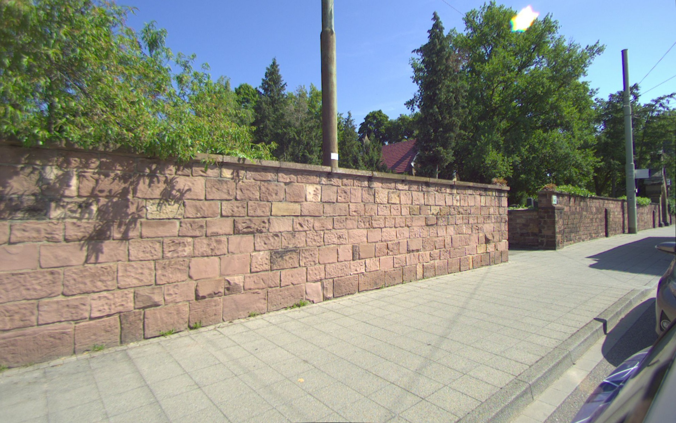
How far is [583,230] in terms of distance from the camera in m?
14.8

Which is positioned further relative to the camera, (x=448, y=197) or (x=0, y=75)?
(x=448, y=197)

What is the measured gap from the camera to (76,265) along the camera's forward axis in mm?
3278

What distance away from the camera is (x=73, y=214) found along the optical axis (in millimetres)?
3270

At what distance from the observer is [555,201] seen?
495 inches

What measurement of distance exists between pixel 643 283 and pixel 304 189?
6803 mm

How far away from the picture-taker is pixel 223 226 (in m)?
4.21

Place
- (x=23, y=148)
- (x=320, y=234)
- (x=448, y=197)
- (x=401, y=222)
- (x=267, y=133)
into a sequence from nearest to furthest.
(x=23, y=148)
(x=320, y=234)
(x=401, y=222)
(x=448, y=197)
(x=267, y=133)

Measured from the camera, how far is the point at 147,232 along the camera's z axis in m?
3.67

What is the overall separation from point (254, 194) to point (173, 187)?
0.98m

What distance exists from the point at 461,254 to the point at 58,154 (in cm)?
720

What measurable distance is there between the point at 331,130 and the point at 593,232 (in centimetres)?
1492

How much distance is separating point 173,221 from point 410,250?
4.25 m

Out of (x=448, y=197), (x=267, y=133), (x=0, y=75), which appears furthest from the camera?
(x=267, y=133)

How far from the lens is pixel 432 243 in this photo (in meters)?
7.05

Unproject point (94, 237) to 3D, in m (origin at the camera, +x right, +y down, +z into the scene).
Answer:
(-2.31, 0.28, 3.37)

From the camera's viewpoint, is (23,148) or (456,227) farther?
(456,227)

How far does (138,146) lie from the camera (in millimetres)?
3480

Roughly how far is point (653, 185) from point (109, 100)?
3889 cm

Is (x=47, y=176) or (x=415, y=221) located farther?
(x=415, y=221)

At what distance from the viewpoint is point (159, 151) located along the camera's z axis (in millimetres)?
3514

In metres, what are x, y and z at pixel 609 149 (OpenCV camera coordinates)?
(24.65, -4.99, 31.14)

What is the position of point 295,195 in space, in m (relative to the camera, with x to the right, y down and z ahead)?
(-0.54, -0.17, 4.90)
